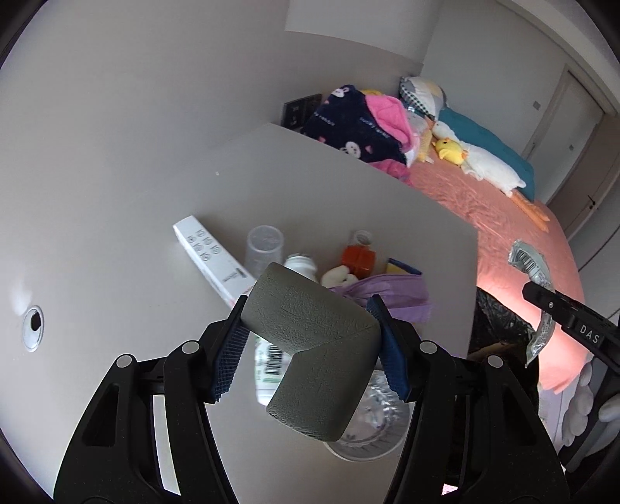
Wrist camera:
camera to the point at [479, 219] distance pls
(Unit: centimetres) 92.1 centimetres
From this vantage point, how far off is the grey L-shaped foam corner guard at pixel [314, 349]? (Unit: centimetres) 8.9 centimetres
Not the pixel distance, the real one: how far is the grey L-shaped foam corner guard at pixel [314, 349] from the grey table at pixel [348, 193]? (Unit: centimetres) 30.5 centimetres
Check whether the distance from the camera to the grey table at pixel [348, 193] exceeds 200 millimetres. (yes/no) yes
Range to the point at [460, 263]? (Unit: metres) 0.318 metres
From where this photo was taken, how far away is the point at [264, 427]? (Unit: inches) 6.2 inches
